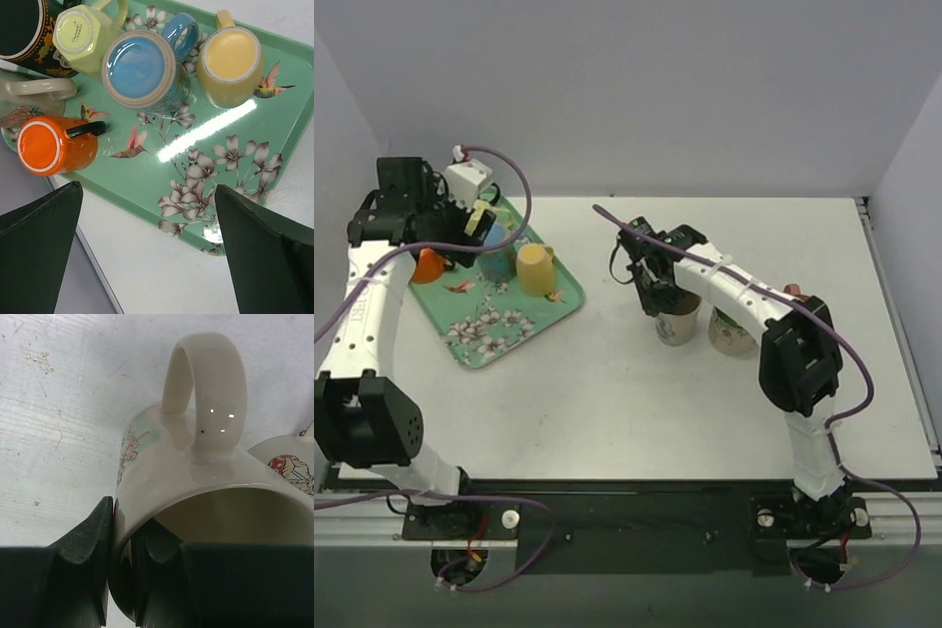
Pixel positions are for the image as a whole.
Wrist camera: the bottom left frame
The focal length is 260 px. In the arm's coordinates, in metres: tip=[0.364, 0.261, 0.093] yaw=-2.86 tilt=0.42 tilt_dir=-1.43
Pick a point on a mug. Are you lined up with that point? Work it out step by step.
Mug: at (207, 484)
Going straight down, the gripper lands at: (121, 502)
Offset right in the image ≈ 0.025 m
Offset up in the image ≈ 0.042 m
Image right, in the arm's axes = (cos(yaw), sin(yaw)) = (cos(-2.86), sin(-2.86)) = (-0.961, -0.278)
Image up, in the arm's axes = (-sin(yaw), cos(yaw)) = (0.278, -0.961)
Move = offset right × image right + offset up × image up = 0.025 × (-0.961, -0.278) + 0.042 × (0.278, -0.961) = (-0.012, -0.047) m
Target = tip + move = (0.364, 0.261) + (-0.012, -0.047) = (0.352, 0.214) m
Distance to move = √((-0.012)² + (-0.047)²) = 0.049 m
Lined up (within 0.02 m)? 0.049 ≥ 0.02, so no
